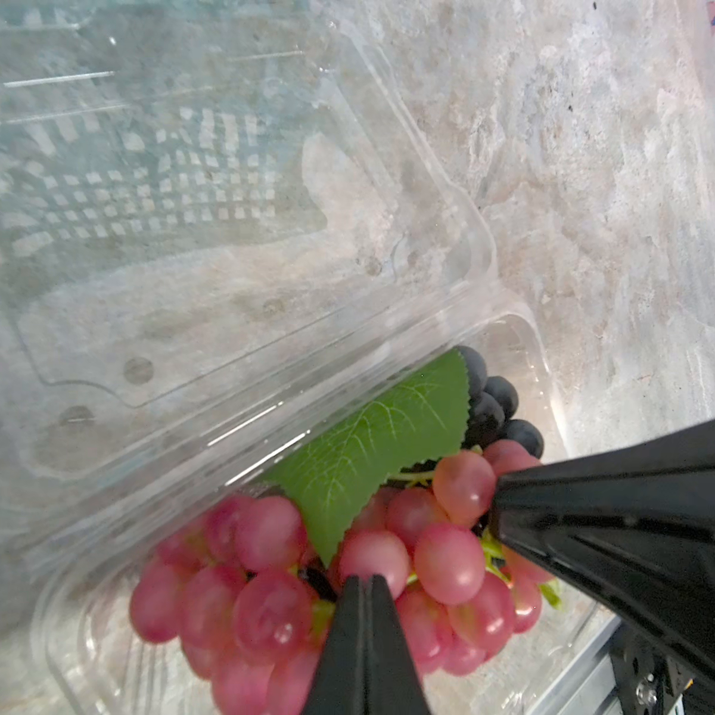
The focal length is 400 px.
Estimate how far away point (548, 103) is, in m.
0.256
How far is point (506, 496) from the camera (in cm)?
10.4
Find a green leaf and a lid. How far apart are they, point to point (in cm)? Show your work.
Green leaf: at (407, 428), depth ≈ 11.2 cm
Lid: at (133, 204), depth ≈ 13.8 cm
Difference in the image plane ≈ 11.4 cm
Depth difference = 13.8 − 11.2 = 2.6 cm
Total distance = √(difference in the image plane² + depth difference²) = √(11.4² + 2.6²) = 11.7 cm
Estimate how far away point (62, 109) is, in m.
0.129
